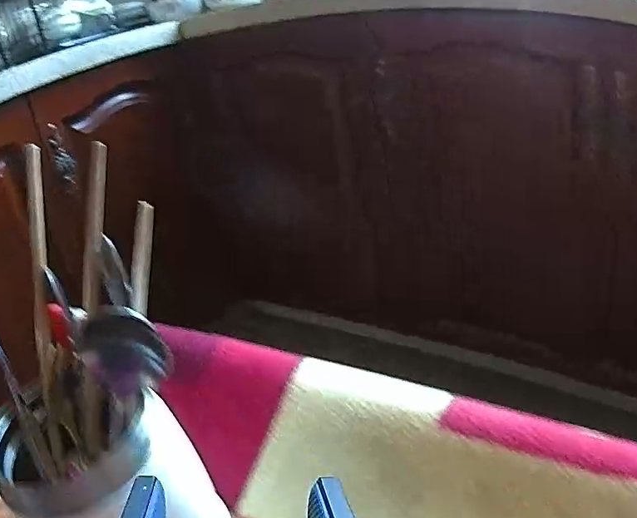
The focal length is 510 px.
**Question:** Tell me the distance from the viewpoint to the point at (192,380). In millimetres, please.
**Answer:** 340mm

**Question:** Using depth, how far is the point at (192,380) from the point at (354,339)? In millimetres, please.
**Answer:** 885mm

**Question:** depth of the point at (313,67)
In millimetres, please.
**Answer:** 928mm

**Question:** camera to the point at (354,339) distance pls
In millimetres, please.
**Answer:** 1201mm

